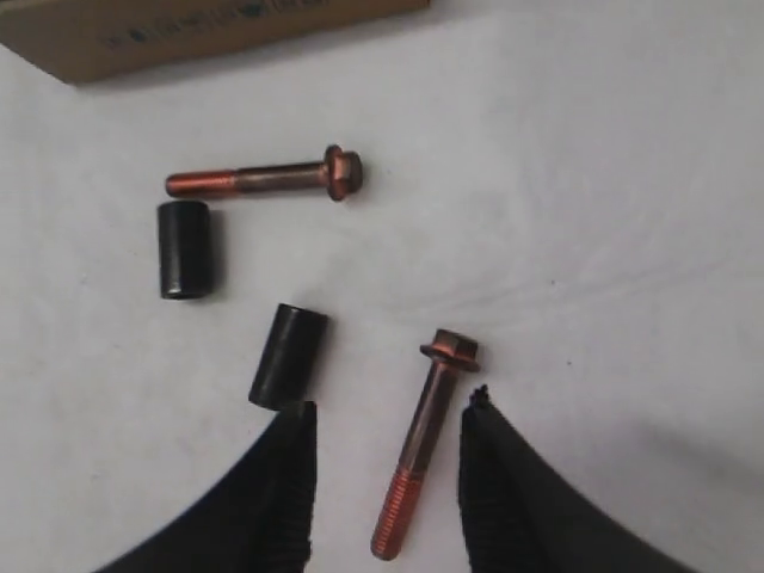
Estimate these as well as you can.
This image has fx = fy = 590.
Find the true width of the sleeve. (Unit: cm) Edge to edge, the sleeve spans 1.8 centimeters.
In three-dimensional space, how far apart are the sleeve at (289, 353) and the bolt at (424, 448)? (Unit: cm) In the real scene, the sleeve and the bolt are separated by 5.1 centimeters, point to point.
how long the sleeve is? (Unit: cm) At full length, the sleeve measures close to 3.3 centimeters.
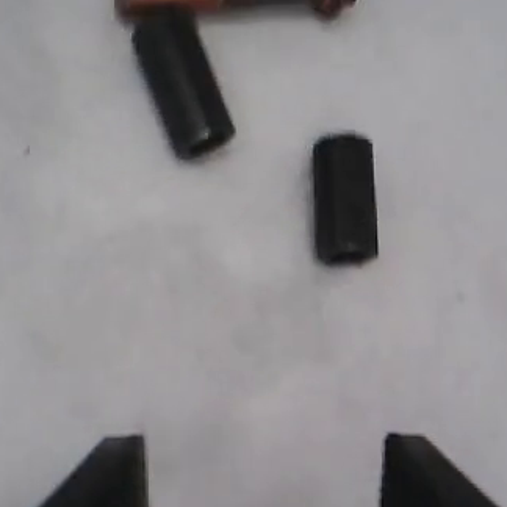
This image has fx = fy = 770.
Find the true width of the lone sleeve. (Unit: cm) Edge to edge, the lone sleeve spans 1.8 centimeters.
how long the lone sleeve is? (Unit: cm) At full length, the lone sleeve measures close to 3.8 centimeters.
